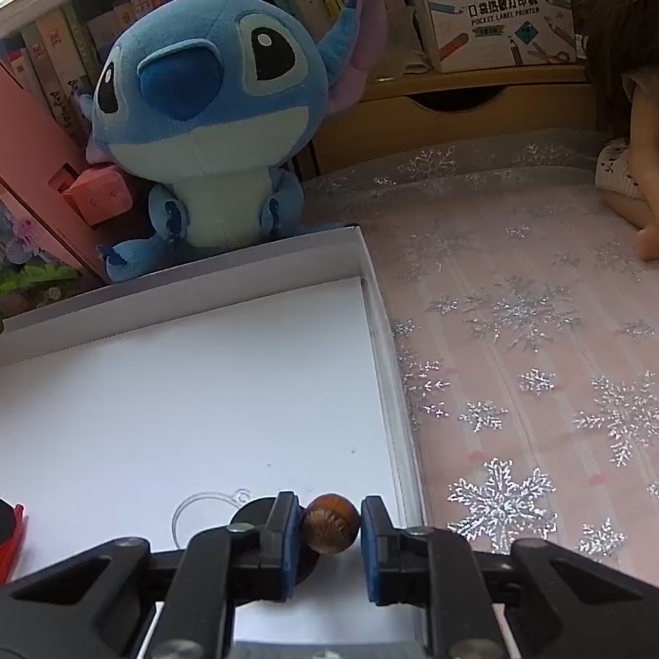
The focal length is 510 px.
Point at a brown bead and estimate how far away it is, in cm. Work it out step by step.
Position in the image: (332, 520)
Opposite edges: (331, 494), (331, 554)
Size in the image = 554 − 494 = 60 px
True size ≈ 1.7 cm
Distance = focal length × true size / size in the image = 510 × 1.7 / 60 = 14.4 cm
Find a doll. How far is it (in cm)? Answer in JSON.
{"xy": [653, 2], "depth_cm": 19.7}
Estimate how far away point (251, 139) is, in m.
0.26
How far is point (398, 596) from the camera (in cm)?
9.1
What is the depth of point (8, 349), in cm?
31.4
